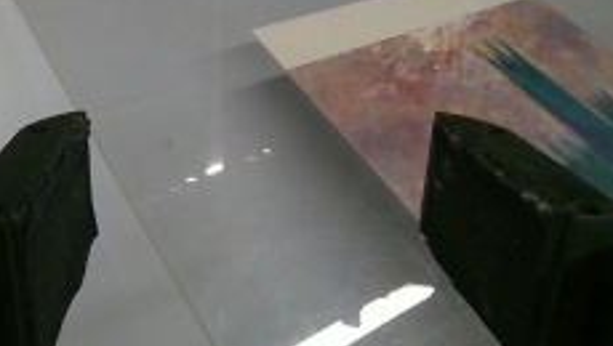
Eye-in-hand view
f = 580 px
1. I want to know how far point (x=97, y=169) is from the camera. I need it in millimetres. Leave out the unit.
180
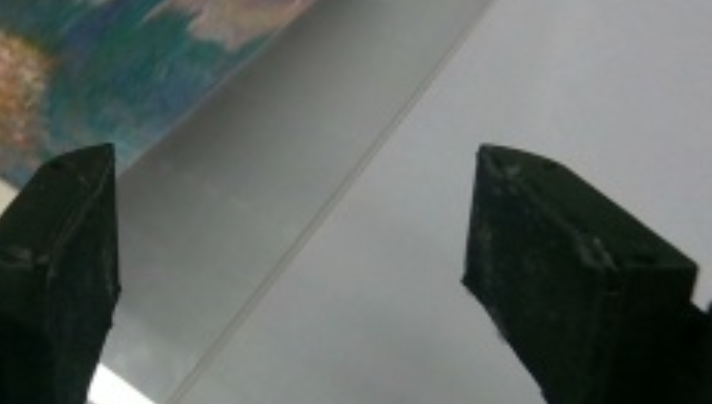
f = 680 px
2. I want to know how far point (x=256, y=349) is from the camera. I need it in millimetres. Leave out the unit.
191
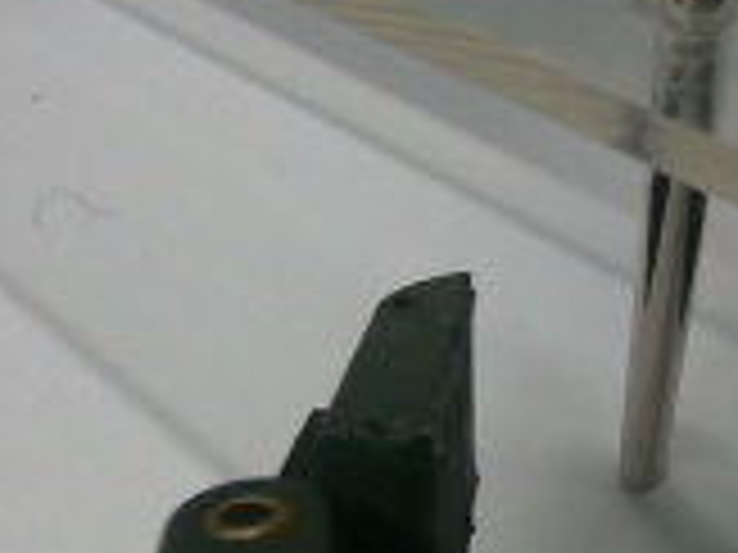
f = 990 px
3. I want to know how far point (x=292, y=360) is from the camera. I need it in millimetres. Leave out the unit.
148
